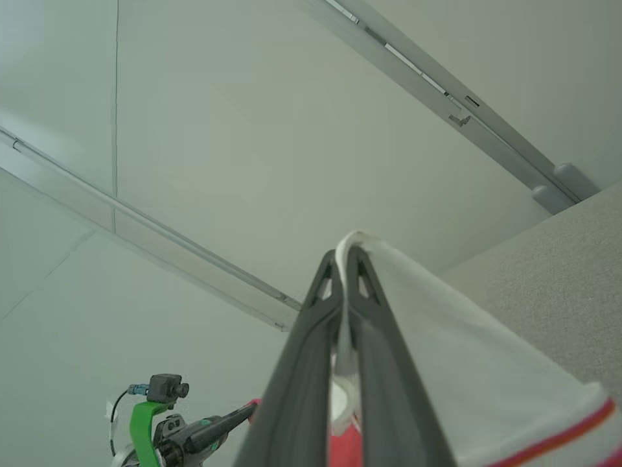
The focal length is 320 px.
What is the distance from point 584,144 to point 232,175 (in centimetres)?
80.6

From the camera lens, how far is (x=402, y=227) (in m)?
0.844

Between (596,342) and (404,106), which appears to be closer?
(596,342)

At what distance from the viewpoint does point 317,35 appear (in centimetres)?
60.2

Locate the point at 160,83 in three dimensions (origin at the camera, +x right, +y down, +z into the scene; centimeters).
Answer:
(-35.1, -34.9, 76.0)

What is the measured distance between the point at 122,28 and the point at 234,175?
0.395 m

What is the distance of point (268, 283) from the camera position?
3.812 ft

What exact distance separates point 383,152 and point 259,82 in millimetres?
310

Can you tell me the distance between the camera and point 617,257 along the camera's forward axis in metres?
0.291

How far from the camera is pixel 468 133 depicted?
634 millimetres

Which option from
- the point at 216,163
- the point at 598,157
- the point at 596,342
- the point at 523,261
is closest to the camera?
the point at 596,342

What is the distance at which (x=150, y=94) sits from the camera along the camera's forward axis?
2.579 ft

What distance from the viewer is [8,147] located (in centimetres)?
104.3

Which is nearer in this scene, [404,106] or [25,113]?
[404,106]

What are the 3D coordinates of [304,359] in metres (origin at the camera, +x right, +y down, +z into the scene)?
(-0.001, 0.026, 0.067)

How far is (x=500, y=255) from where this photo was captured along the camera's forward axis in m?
0.454

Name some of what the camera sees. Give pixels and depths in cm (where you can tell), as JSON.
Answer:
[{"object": "white cloth", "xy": [470, 351]}, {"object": "wall", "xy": [243, 130], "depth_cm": 78.2}]

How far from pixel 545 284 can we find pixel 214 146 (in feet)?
2.507
